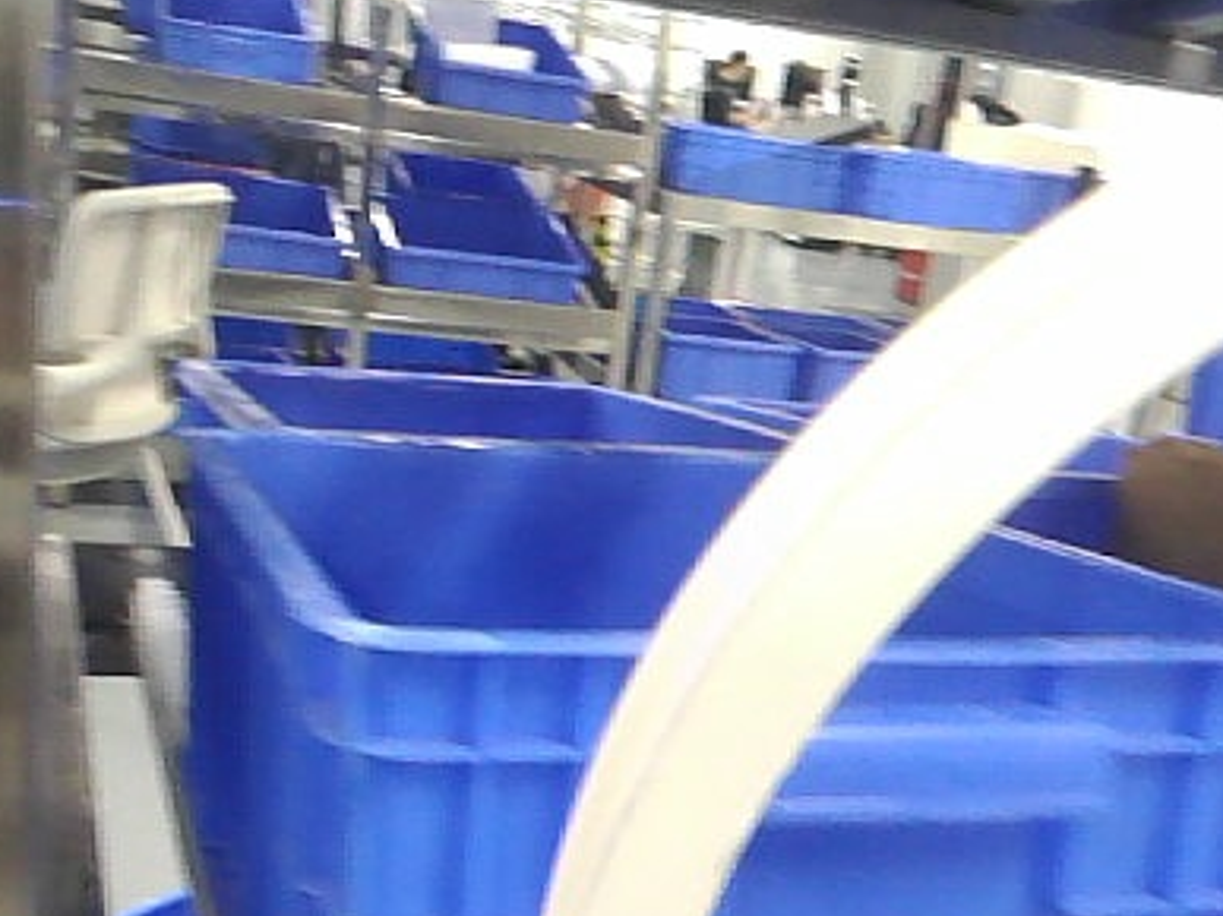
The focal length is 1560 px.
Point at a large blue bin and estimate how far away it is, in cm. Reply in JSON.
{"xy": [383, 393], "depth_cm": 106.6}
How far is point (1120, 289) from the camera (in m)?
0.099
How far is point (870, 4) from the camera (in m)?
1.086
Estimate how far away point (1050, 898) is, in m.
0.457
